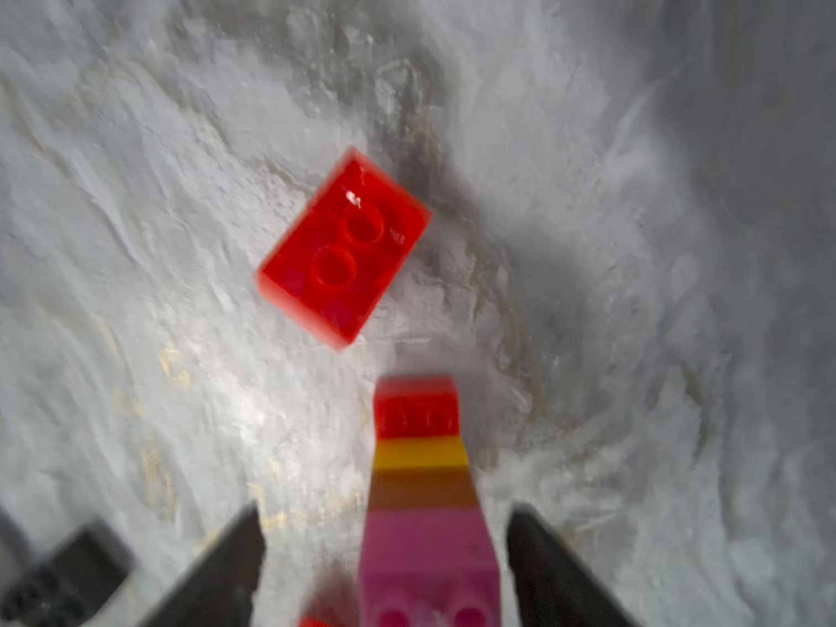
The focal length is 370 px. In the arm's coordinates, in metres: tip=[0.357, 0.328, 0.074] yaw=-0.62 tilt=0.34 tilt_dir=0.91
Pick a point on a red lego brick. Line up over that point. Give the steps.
Red lego brick: at (327, 272)
Spot straight below the gripper: (393, 536)
Offset right in the picture: about -0.020 m
Offset up in the picture: about 0.063 m
Picture right, in the arm's axes = (cos(yaw), sin(yaw)) = (cos(-0.62), sin(-0.62)) = (0.814, -0.581)
Picture up, in the arm's axes = (-sin(yaw), cos(yaw)) = (0.581, 0.814)
Move = offset right * picture right + offset up * picture up = -0.020 * (0.814, -0.581) + 0.063 * (0.581, 0.814) = (0.020, 0.063) m
Target = tip + move = (0.357, 0.328) + (0.020, 0.063) = (0.377, 0.391) m
Length of the move = sqrt(0.020^2 + 0.063^2) = 0.066 m
Already lined up (within 0.02 m)? 0.066 >= 0.02, so no
